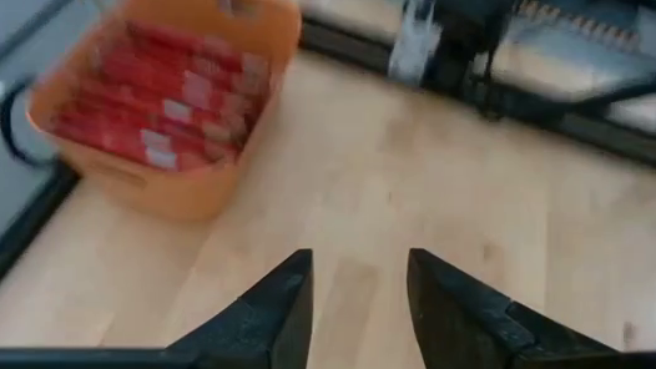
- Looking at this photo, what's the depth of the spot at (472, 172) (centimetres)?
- 52.4 cm
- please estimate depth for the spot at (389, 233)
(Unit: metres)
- 0.461 m
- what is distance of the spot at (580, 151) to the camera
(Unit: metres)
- 0.572 m
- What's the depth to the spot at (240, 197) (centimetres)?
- 45.8 cm
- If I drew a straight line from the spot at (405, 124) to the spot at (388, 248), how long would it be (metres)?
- 0.188 m
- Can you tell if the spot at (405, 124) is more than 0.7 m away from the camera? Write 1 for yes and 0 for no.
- 0
